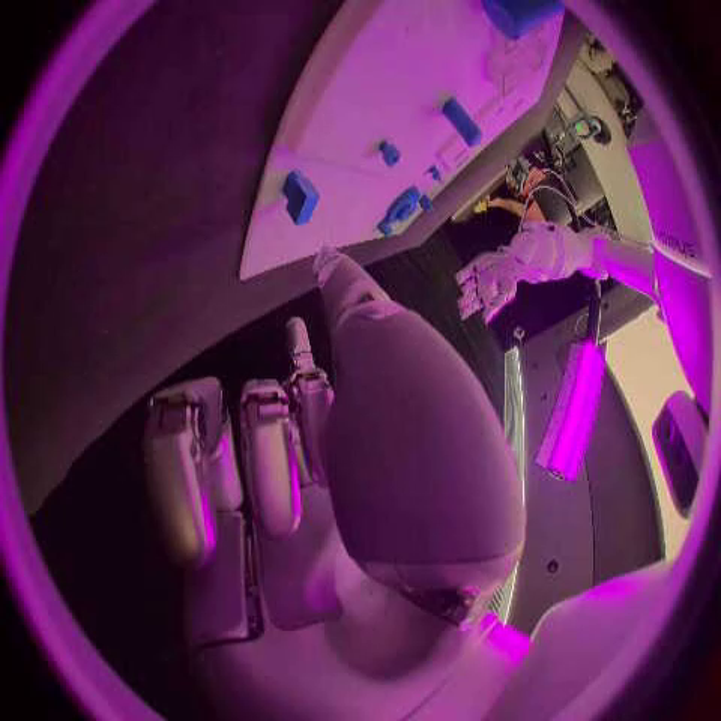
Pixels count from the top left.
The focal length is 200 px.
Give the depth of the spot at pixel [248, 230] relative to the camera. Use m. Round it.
0.13 m

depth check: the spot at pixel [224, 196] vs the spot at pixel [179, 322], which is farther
the spot at pixel [179, 322]

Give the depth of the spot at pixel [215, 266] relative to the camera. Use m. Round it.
0.14 m

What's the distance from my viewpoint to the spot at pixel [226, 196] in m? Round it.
0.10 m

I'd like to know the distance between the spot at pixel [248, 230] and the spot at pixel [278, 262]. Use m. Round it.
0.07 m

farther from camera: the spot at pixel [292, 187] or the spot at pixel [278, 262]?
the spot at pixel [278, 262]

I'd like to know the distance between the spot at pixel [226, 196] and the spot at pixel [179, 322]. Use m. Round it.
0.11 m

